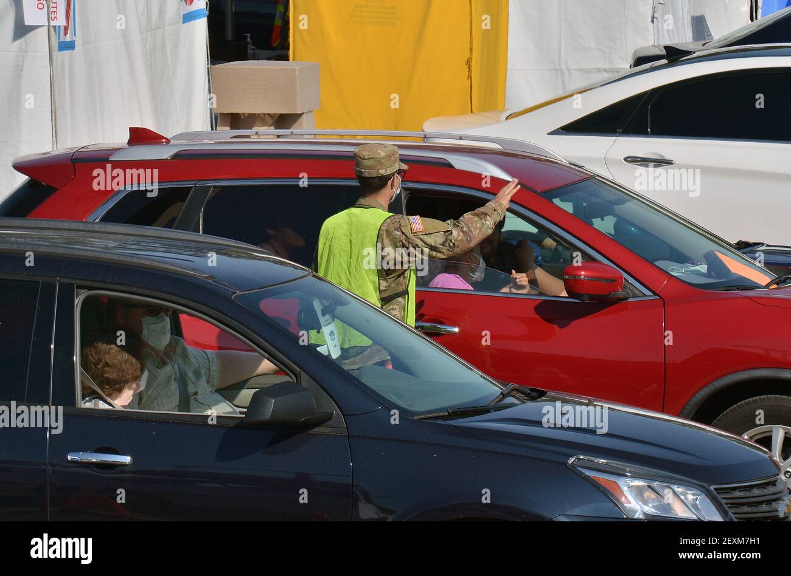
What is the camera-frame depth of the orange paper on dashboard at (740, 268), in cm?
1059.4
